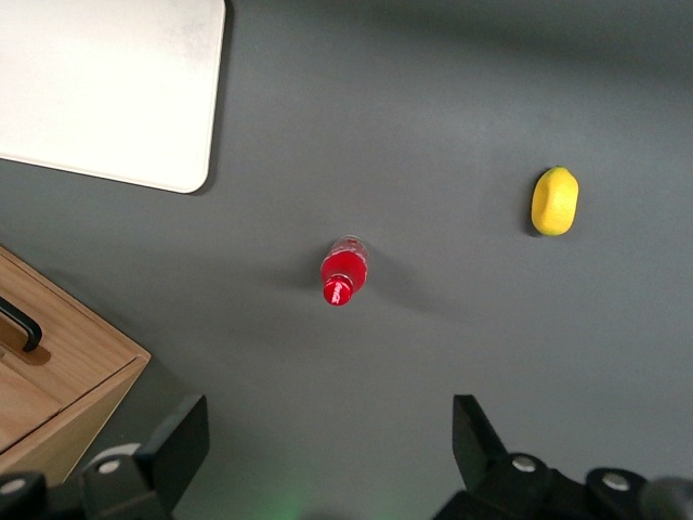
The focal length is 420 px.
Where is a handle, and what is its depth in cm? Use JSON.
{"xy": [8, 309], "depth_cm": 48.8}
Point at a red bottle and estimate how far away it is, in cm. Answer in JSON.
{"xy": [344, 268], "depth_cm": 43.9}
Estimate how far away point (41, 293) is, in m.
0.59
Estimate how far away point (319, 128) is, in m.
0.55
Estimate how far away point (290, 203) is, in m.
0.57
